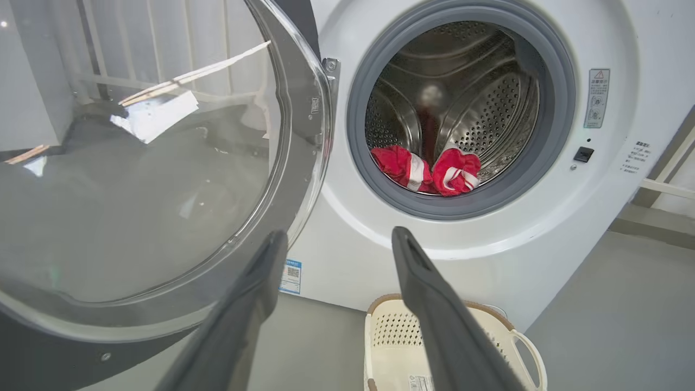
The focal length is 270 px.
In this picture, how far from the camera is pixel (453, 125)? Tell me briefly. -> It's 27.4 inches away.
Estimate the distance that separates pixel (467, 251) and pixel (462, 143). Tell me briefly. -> Best guess: 13.5 inches.
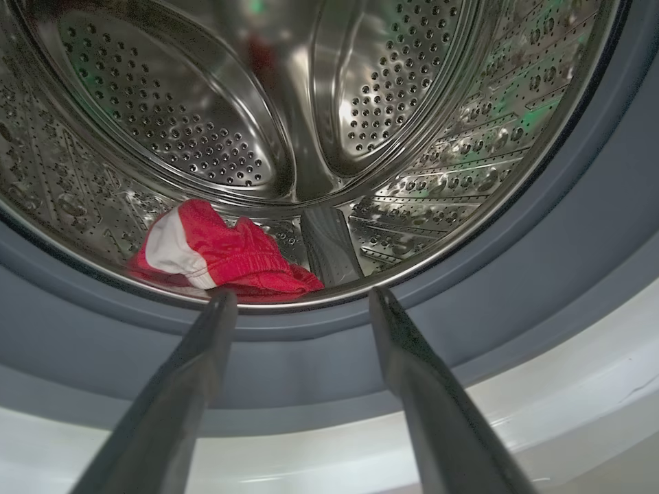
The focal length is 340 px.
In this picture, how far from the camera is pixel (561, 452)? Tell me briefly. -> It's 7.3 inches away.
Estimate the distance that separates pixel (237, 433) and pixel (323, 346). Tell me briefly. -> Best guess: 2.4 inches.
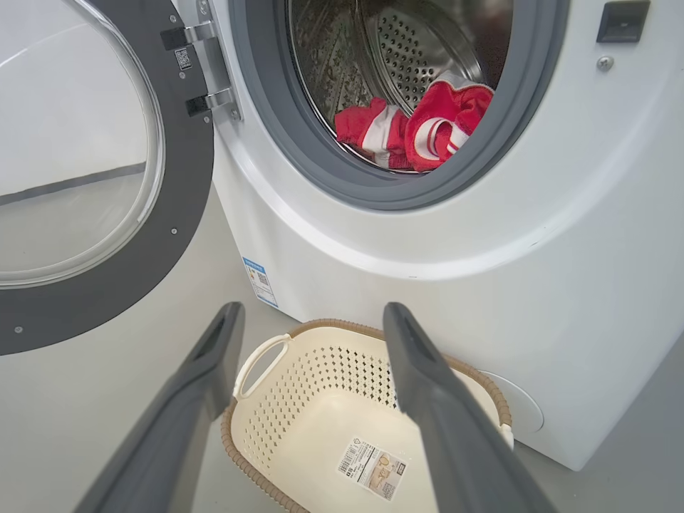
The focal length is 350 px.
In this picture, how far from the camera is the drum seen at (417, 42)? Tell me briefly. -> It's 22.8 inches away.
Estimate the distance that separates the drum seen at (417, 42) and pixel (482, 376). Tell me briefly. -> Best guess: 20.2 inches.
